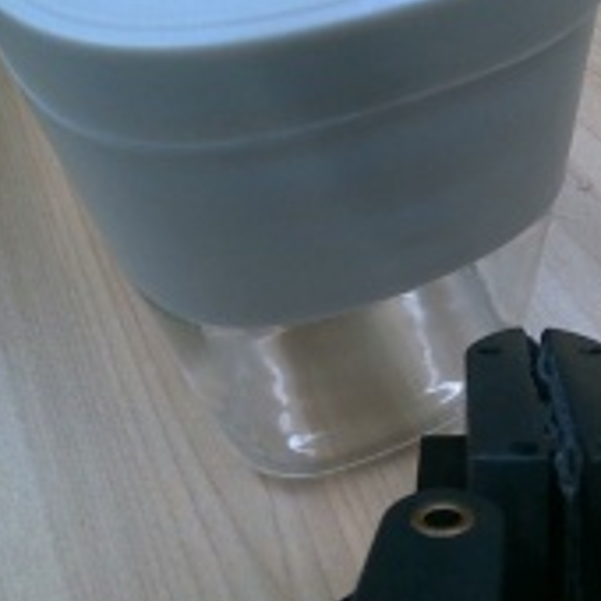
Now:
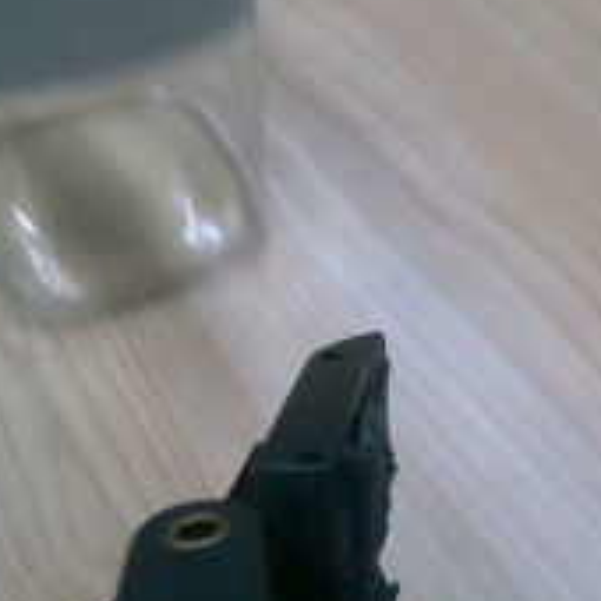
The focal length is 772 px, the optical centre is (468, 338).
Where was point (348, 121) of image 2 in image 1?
out of view
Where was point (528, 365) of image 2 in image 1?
out of view
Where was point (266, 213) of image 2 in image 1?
hidden
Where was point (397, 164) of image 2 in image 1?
out of view
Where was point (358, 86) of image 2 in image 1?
out of view
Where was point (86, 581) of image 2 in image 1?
out of view
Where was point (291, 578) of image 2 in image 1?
on the gripper
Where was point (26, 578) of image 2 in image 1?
out of view
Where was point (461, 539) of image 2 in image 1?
out of view
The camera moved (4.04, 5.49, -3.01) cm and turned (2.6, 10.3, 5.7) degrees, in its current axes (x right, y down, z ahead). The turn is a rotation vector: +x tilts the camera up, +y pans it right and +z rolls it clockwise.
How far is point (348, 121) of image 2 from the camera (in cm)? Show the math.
Match in image 1: out of view, so can't triangulate
Depth by eye ~ 23.8 cm
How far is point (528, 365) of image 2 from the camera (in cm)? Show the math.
Match in image 1: out of view, so can't triangulate
Depth by eye ~ 20.0 cm
